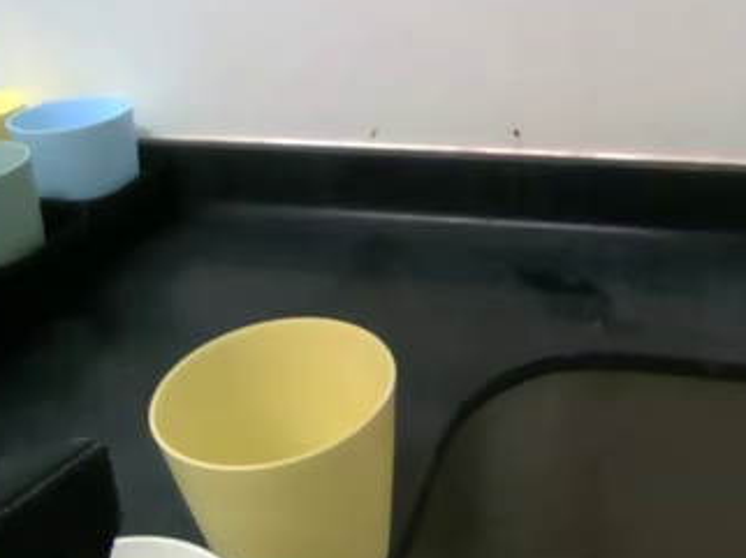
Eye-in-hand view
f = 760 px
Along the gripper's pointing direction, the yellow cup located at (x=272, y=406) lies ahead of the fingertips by 14.5cm.
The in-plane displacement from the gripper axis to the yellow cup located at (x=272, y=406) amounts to 8.1cm left and 11.3cm down.
